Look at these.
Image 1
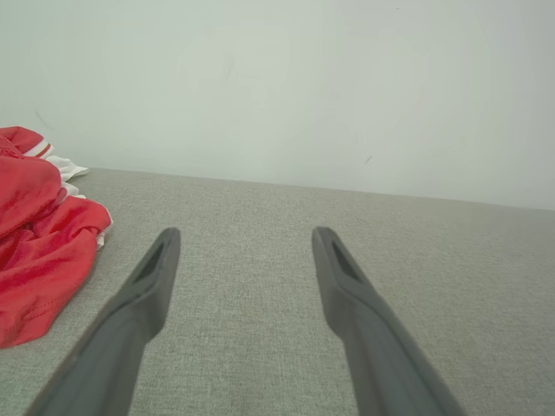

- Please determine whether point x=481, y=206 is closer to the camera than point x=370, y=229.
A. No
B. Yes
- A
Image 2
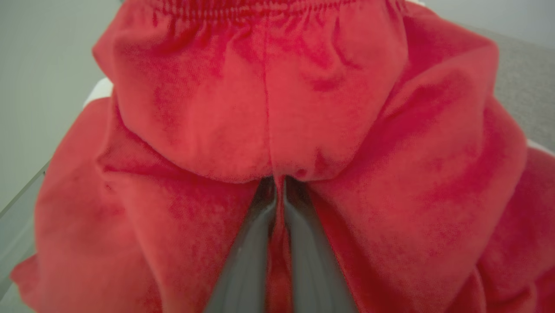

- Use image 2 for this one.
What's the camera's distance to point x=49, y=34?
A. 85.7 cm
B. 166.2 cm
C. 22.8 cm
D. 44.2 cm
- D
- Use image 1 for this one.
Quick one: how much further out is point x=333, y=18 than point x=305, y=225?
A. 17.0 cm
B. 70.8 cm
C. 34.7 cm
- A
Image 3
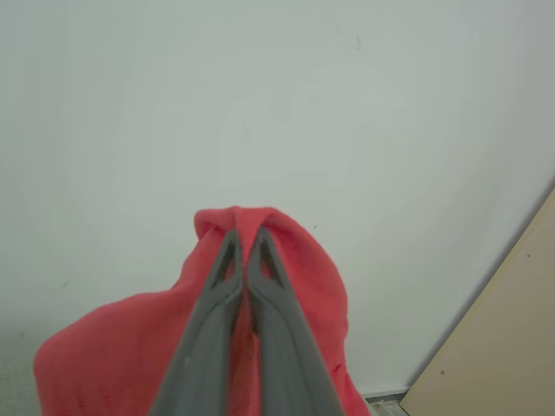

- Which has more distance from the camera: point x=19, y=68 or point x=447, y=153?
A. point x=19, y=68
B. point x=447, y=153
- B
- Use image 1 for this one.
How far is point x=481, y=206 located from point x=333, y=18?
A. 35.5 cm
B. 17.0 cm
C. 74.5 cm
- A
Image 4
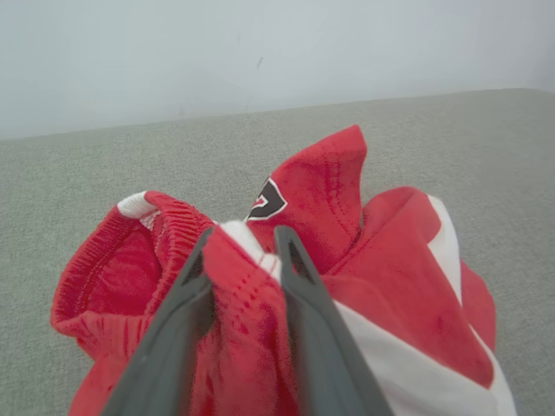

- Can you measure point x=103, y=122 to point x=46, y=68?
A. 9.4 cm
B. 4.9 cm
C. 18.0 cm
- A
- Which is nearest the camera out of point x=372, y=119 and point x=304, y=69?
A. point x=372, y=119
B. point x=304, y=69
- A
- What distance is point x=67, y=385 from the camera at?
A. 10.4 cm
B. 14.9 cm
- B
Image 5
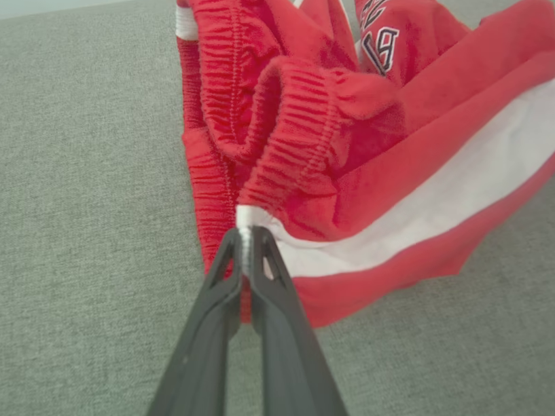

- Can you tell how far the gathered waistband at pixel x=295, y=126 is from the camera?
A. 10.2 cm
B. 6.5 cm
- A
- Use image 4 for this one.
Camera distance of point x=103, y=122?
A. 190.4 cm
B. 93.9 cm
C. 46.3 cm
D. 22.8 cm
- C
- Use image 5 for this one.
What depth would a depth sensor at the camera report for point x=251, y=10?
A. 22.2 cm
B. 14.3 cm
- B
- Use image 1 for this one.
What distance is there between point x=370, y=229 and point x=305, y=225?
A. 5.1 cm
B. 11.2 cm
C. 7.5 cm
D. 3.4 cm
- C
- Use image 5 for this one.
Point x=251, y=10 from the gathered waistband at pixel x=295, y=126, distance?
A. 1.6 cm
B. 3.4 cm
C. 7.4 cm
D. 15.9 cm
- C
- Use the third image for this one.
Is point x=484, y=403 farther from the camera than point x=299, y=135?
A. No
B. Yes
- B
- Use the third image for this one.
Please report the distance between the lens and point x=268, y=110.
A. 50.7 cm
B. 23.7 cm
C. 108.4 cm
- A
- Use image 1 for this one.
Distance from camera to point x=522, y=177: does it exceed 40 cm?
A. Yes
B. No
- A
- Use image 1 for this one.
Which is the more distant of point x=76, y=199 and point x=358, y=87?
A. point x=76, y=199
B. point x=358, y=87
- B
